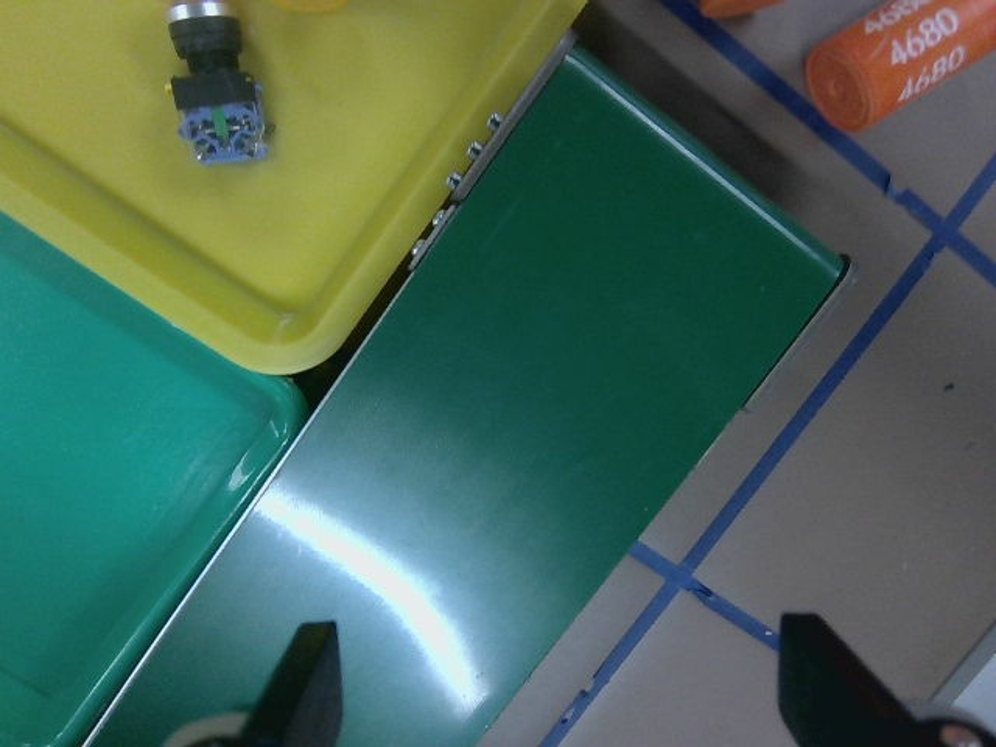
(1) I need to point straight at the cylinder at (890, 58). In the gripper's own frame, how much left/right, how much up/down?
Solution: Shift 6.6 inches right and 7.2 inches up.
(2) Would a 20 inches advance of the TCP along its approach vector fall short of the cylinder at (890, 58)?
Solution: No
